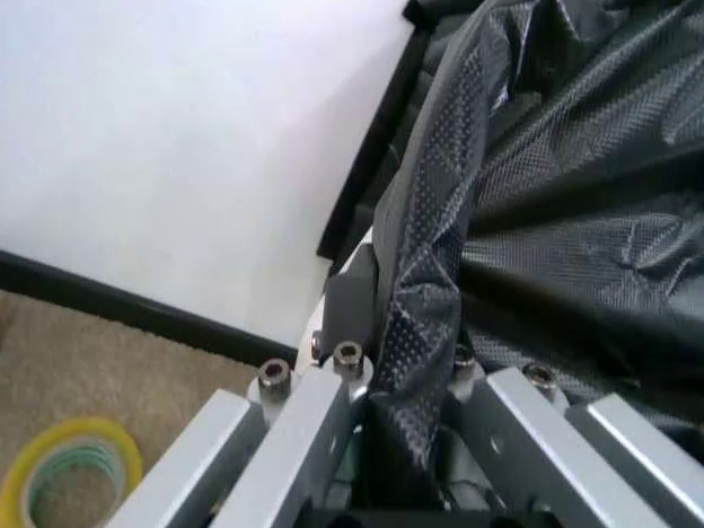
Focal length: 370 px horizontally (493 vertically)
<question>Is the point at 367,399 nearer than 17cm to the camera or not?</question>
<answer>yes</answer>
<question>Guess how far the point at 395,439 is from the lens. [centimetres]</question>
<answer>8.7</answer>
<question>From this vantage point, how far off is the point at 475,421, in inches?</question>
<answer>3.5</answer>
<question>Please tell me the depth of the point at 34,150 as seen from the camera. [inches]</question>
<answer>15.4</answer>
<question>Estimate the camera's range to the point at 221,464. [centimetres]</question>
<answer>7.2</answer>
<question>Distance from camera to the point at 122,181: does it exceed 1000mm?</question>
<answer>no</answer>
